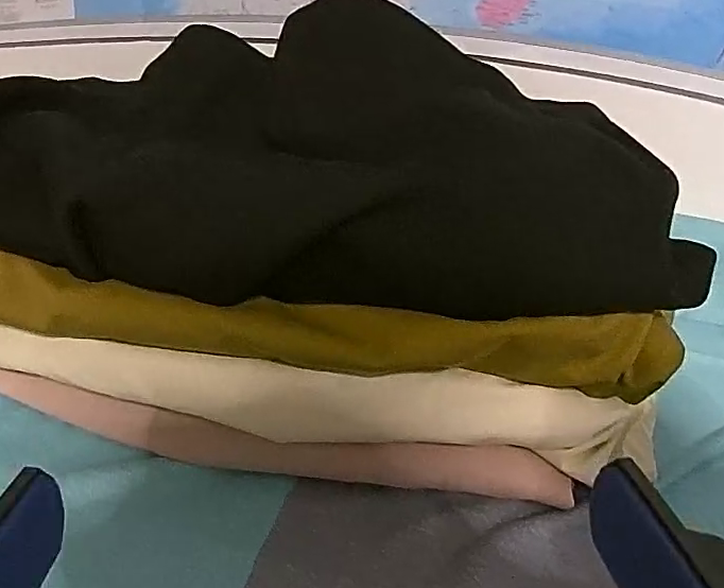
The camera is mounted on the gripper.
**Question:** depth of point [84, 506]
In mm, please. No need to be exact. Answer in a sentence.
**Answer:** Looking through the camera, point [84, 506] is about 266 millimeters away.

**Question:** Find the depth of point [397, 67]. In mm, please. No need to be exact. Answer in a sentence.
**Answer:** From the look of it, point [397, 67] is 336 millimeters from the camera.

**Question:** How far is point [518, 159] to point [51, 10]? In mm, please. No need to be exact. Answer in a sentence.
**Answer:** The estimated distance from point [51, 10] to point [518, 159] is 459 millimeters.

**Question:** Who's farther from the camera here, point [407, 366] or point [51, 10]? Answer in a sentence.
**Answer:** Comparing how far point [407, 366] and point [51, 10] are from the camera, the farther is point [51, 10].

